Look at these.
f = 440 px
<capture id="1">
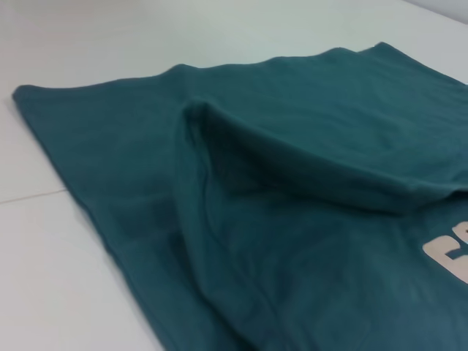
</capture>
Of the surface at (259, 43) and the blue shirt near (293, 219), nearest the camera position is the blue shirt near (293, 219).
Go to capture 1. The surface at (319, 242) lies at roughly 0.302 metres from the camera.
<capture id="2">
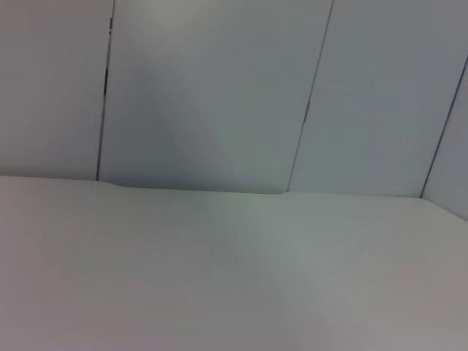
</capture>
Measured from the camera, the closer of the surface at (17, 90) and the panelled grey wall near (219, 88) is the surface at (17, 90).
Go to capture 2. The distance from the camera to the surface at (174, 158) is 0.843 metres.
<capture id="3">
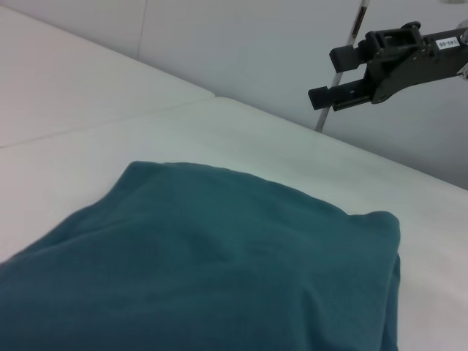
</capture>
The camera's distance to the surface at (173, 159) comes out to 0.490 metres.
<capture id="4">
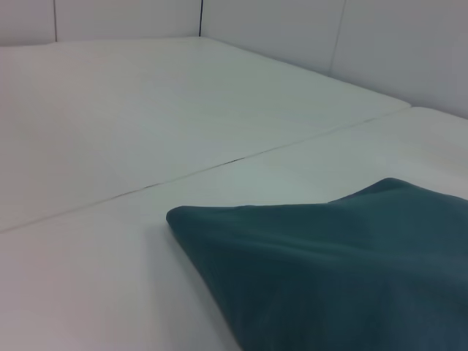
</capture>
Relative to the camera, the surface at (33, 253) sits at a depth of 0.315 metres.
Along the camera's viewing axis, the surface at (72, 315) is 0.268 metres out.
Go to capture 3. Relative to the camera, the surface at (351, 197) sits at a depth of 0.524 metres.
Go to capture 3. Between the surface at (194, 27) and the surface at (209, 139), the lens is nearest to the surface at (209, 139).
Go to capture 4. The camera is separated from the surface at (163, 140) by 0.520 metres.
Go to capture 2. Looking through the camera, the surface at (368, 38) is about 0.890 metres away.
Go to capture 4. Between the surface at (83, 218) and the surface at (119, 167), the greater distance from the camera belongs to the surface at (119, 167).
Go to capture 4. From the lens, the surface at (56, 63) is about 0.752 metres away.
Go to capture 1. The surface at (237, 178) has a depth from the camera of 0.328 metres.
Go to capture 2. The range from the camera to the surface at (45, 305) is 0.465 metres.
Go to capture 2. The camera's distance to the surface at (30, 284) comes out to 0.494 metres.
